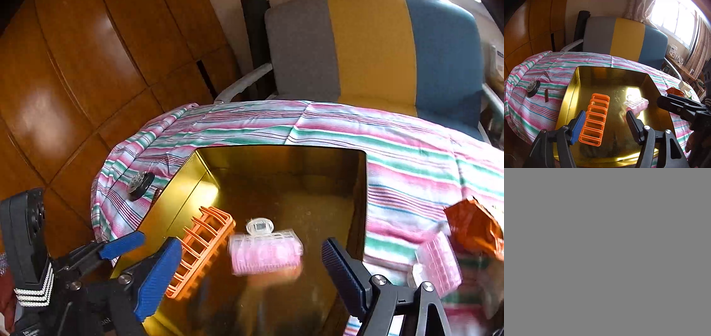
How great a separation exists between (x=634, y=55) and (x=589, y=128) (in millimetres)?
985

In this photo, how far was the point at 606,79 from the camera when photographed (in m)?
0.301

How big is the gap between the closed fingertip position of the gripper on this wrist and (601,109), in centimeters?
5.7

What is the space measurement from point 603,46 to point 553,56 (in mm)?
653

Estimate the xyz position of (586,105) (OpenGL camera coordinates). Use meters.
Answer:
(-0.055, -0.042, -0.218)

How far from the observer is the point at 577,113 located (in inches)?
7.72

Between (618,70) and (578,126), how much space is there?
0.236 m

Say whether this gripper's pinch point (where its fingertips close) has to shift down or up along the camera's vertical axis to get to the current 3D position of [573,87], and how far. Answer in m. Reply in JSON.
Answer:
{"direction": "up", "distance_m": 0.042}

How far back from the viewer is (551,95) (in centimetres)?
22.6

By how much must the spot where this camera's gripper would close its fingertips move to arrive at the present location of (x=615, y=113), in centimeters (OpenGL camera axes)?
(2.6, -3.0, -8.0)

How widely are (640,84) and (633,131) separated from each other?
0.862ft

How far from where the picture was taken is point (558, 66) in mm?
346

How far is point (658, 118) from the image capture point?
0.197 m

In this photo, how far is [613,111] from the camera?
21.4 centimetres

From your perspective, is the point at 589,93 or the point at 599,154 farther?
the point at 589,93

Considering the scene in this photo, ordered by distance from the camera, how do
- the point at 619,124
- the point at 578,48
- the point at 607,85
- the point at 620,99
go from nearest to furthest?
the point at 619,124 → the point at 620,99 → the point at 607,85 → the point at 578,48

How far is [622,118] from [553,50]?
51.22 inches

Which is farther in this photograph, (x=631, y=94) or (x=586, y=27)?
(x=586, y=27)

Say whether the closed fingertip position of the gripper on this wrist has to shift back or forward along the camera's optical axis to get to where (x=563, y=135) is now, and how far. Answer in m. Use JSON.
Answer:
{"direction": "back", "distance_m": 0.070}

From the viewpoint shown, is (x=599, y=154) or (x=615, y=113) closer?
(x=599, y=154)

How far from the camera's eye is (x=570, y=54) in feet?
1.511

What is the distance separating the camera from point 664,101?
9.4 cm

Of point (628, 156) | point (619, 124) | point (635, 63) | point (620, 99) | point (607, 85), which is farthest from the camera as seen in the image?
point (635, 63)

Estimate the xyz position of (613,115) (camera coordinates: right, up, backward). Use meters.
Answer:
(0.020, -0.069, -0.206)

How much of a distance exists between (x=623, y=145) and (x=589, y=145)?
0.079 meters

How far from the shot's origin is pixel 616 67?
380mm

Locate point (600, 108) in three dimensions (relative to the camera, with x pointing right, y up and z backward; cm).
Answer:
(-1.2, -4.5, -18.6)
